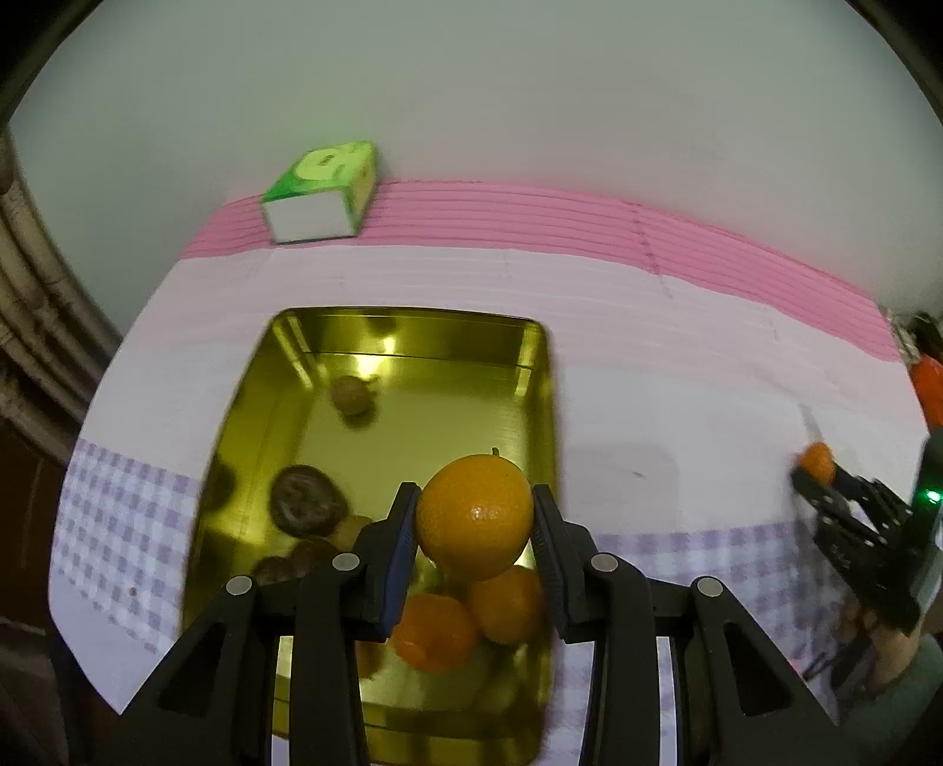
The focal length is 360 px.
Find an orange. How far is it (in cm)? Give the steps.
Position in the image: (476, 506)
Edges: (416, 523), (533, 512)
Span in the image = √((533 − 416)² + (523 − 512)²) = 118 px
Actual span ≈ 3.4 cm
Distance from the camera = focal length × actual span / span in the image = 360 × 3.4 / 118 = 10.4 cm
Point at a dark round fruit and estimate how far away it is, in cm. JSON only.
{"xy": [306, 504], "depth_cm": 16.8}
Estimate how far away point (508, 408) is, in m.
0.226
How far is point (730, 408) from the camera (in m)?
0.232
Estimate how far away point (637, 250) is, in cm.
32.5
